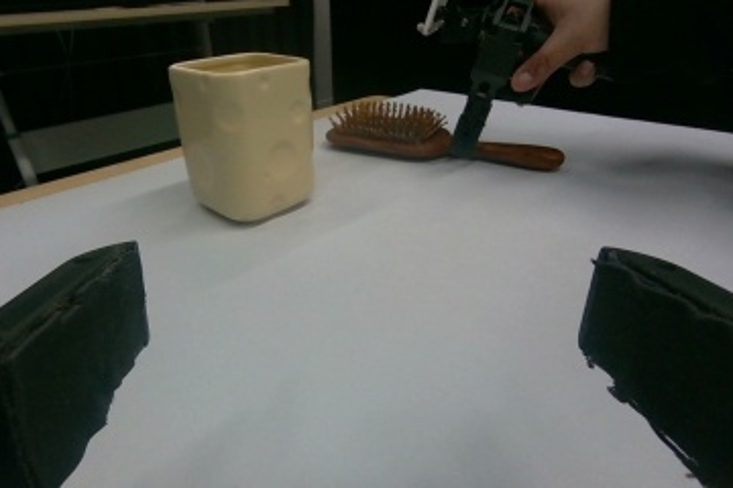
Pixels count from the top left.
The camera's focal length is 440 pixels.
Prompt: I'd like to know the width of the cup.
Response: Approx. 9.8 centimeters.

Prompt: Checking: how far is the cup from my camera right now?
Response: Approx. 29.8 centimeters.

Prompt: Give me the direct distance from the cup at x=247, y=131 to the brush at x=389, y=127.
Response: Approx. 20.2 centimeters.

